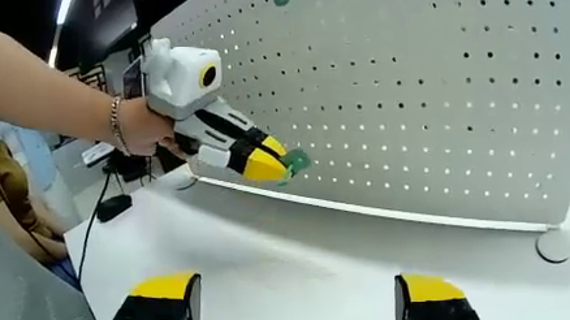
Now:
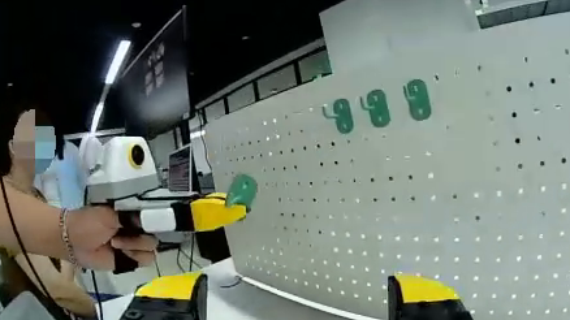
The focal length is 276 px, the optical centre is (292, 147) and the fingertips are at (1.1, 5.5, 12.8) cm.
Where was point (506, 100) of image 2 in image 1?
out of view
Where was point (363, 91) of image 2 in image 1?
out of view
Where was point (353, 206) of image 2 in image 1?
[293, 81]
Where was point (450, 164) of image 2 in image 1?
[390, 39]
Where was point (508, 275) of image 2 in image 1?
[459, 168]
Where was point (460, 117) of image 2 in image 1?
out of view
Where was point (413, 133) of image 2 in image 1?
[348, 0]
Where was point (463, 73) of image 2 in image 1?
out of view
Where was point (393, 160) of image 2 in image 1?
[330, 28]
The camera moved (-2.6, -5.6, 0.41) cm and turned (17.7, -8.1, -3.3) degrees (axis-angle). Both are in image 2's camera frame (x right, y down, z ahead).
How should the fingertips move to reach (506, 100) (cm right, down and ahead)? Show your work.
Match in image 1: out of view, so can't triangulate
Estimated depth ≈ 20.9 cm
Right of the camera ≈ 21.2 cm
Down from the camera ≈ -4.6 cm
Offset = (right, down, depth) − fingertips = (21.2, -4.6, 20.9) − (1.1, 5.5, 12.8) = (20.1, -10.1, 8.1) cm
Would closing now pinch that exact spot? no
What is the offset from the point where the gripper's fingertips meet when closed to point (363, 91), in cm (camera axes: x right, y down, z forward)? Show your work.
Match in image 1: out of view, so can't triangulate
Estimated depth ≈ 32.4 cm
Right of the camera ≈ 8.7 cm
Down from the camera ≈ -6.8 cm
Offset = (right, down, depth) − fingertips = (8.7, -6.8, 32.4) − (1.1, 5.5, 12.8) = (7.6, -12.3, 19.6) cm
Would closing now pinch that exact spot? no
